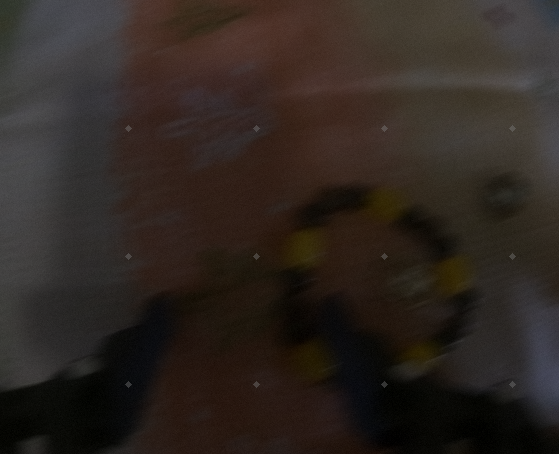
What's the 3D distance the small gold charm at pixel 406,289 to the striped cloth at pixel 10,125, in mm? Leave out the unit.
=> 183
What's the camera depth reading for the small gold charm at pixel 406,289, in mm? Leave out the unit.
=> 125
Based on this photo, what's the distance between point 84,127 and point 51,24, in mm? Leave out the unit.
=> 83
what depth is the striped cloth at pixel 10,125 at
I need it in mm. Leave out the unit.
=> 120
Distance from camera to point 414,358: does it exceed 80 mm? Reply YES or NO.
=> YES.
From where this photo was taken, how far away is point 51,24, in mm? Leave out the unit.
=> 138
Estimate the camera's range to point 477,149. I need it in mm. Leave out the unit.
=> 144
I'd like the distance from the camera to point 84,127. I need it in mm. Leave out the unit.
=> 125
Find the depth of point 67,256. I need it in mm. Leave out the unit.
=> 111
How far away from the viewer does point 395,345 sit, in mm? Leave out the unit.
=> 121
